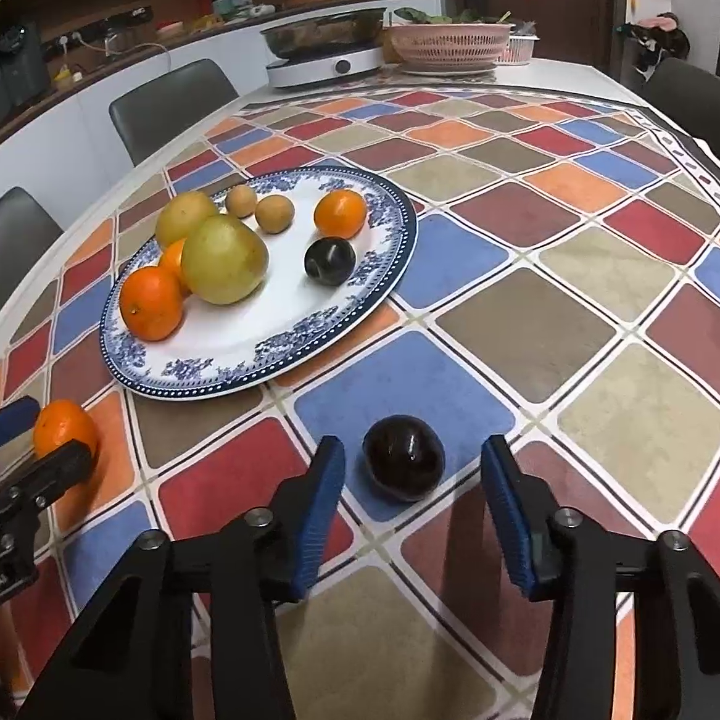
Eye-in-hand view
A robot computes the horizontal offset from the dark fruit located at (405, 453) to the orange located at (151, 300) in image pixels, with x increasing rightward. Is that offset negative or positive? Negative.
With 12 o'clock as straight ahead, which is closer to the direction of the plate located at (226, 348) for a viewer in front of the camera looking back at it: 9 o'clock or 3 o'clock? 3 o'clock.
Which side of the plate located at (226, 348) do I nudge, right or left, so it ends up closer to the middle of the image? Left.
